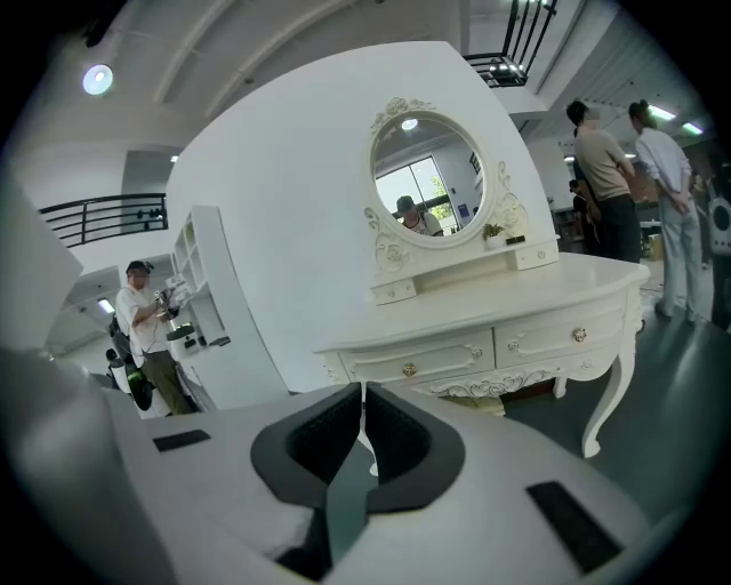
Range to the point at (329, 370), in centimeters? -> 50.0 centimeters
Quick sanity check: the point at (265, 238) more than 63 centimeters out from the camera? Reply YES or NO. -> YES
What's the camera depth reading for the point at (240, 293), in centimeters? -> 123.1 centimeters
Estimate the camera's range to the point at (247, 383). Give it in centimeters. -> 107.0 centimeters
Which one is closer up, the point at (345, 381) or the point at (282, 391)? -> The point at (345, 381)
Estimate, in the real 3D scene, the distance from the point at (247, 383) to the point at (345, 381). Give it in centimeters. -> 110.4 centimeters
